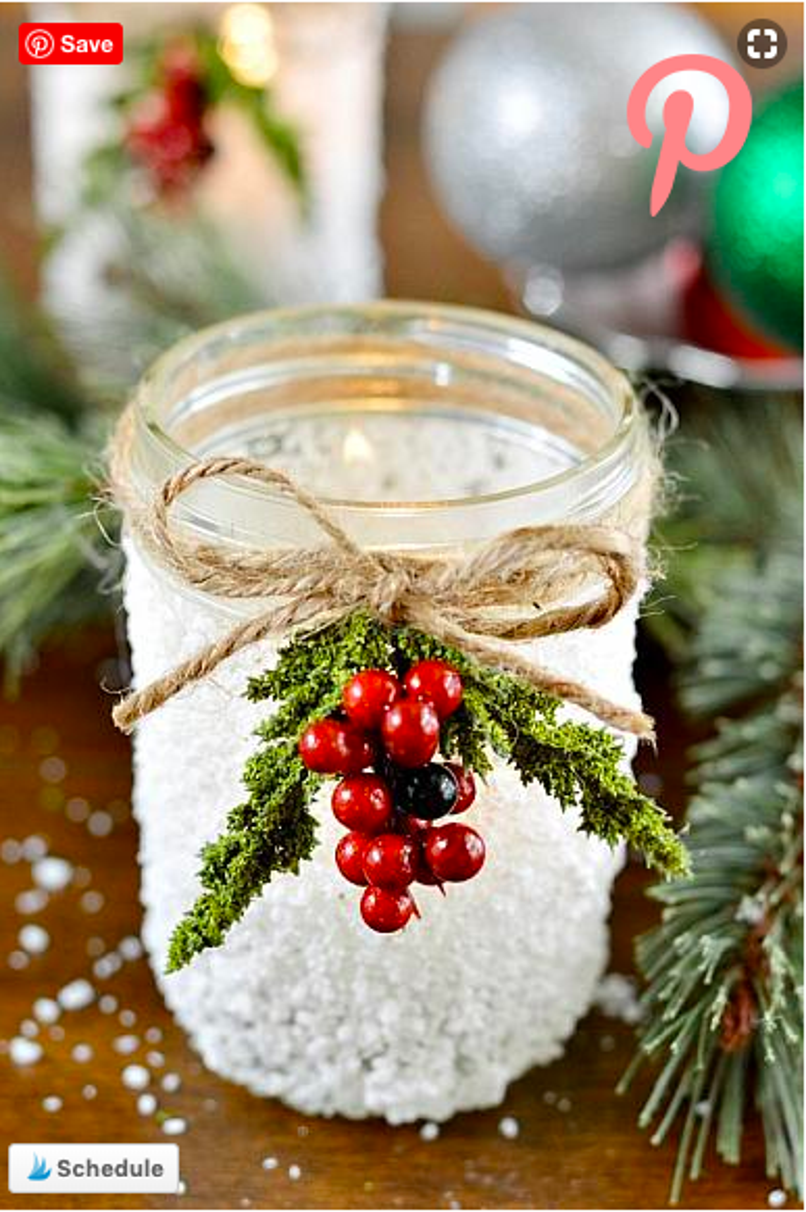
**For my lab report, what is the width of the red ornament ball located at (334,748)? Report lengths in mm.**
approx. 11 mm

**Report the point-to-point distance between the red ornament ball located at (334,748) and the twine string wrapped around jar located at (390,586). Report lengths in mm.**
approx. 30 mm

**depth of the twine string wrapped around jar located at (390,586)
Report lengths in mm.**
approx. 408 mm

